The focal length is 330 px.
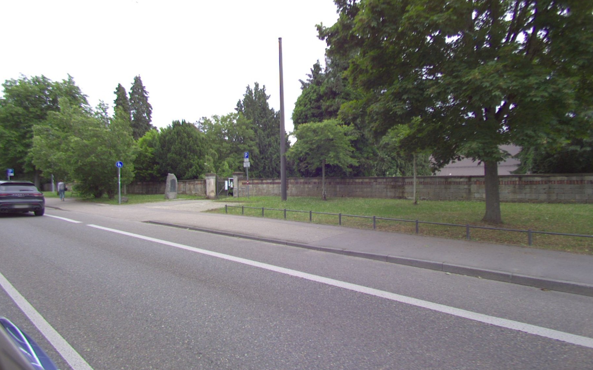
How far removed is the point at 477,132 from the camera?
25.3 feet

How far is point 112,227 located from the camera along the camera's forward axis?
31.5ft

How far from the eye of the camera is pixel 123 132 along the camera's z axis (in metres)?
23.9

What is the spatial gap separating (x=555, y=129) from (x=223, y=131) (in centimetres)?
5192

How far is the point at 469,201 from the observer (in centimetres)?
1452

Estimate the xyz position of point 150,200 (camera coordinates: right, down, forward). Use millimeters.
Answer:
(-10650, 1113, 23421)

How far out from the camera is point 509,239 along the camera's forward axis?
7.37 m

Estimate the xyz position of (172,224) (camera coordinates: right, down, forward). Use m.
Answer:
(-4.26, 1.31, 11.06)

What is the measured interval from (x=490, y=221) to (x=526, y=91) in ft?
13.4

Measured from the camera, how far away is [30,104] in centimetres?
4613

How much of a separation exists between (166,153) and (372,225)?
24.8 metres

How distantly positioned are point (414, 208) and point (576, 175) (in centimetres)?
707

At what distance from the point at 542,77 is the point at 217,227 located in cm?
847

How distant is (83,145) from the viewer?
73.2 feet

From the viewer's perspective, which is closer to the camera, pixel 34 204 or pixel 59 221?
pixel 59 221

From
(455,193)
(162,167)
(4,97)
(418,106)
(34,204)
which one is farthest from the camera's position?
(4,97)

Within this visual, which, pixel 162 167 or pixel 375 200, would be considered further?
pixel 162 167

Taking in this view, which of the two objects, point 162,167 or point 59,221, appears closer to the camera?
point 59,221

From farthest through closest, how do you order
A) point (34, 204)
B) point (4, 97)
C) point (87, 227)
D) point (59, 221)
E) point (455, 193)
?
point (4, 97), point (455, 193), point (34, 204), point (59, 221), point (87, 227)

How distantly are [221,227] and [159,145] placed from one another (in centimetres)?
2249

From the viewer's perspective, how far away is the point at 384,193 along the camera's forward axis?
1888 centimetres

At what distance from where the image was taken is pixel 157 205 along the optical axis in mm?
19096

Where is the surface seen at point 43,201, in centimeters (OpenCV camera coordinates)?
(-1054, 68, 1327)
